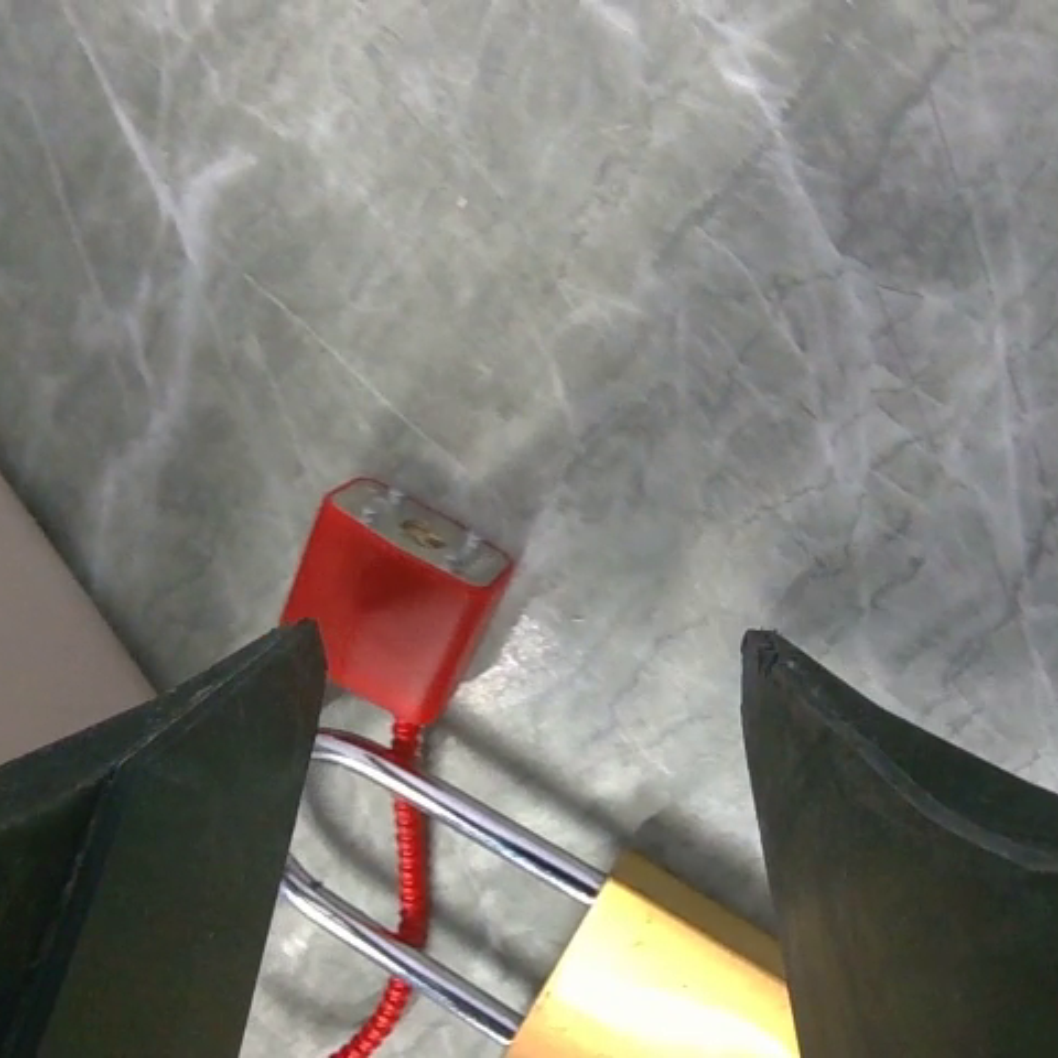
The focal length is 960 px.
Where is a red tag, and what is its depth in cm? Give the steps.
Location: (397, 585)
Edges: (341, 684), (433, 511)
Size in pixels = √((433 − 341)² + (684 − 511)²) = 196 px
Actual size ≈ 3.4 cm
Distance = focal length × actual size ÷ size in pixels = 960 × 3.4 ÷ 196 = 16.7 cm
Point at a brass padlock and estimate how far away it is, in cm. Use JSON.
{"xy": [664, 986], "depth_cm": 16.2}
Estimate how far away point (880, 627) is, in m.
0.152
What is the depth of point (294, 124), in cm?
16.7
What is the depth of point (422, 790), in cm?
17.3
